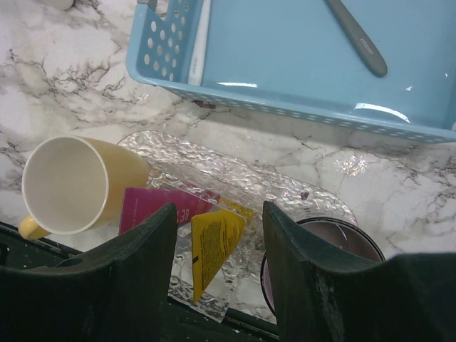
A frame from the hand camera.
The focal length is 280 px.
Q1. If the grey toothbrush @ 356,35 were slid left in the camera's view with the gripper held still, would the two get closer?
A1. yes

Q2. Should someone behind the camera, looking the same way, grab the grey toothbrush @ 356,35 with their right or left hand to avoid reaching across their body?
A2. right

